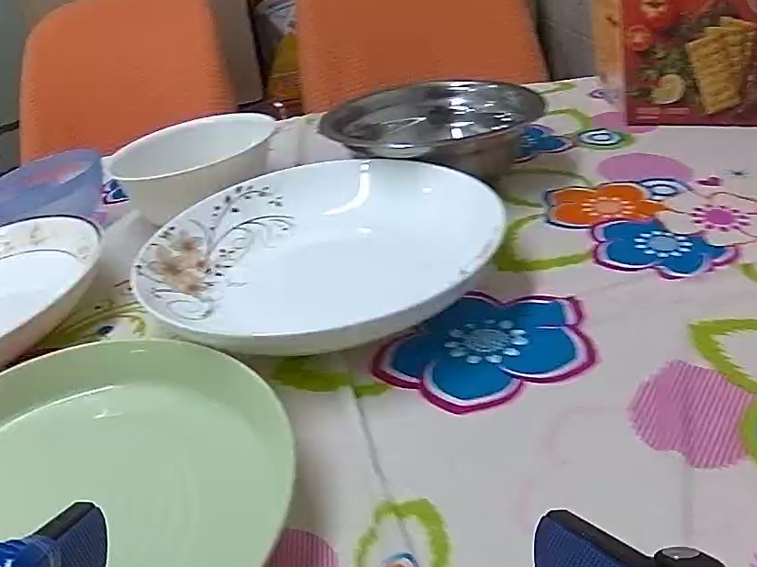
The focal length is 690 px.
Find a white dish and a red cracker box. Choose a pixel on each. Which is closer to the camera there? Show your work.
White dish: pixel (319, 256), depth ≈ 36.7 cm
Red cracker box: pixel (712, 28), depth ≈ 41.0 cm
Comparison: 36.7 < 41.0
Closer to the camera: white dish
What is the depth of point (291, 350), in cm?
26.3
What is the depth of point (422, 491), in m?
0.222
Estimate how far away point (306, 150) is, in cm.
52.2
